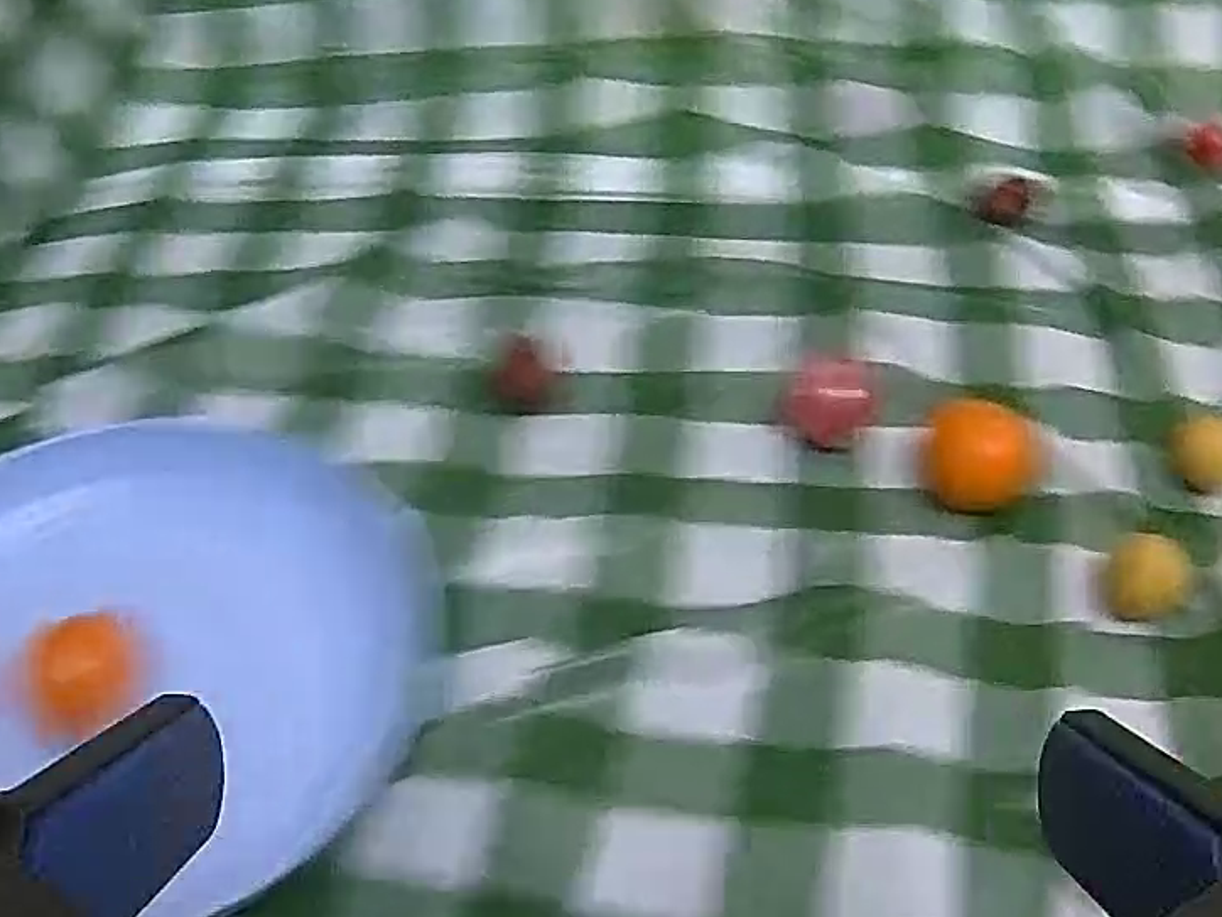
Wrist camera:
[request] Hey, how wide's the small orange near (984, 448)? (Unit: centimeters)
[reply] Probably around 3.9 cm.
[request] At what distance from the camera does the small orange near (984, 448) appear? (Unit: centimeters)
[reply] Estimated at 39.9 cm.
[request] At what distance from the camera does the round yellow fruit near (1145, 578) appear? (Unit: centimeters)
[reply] Depth: 36.2 cm.
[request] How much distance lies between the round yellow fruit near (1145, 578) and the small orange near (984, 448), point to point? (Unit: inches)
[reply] Straight line: 2.7 in.
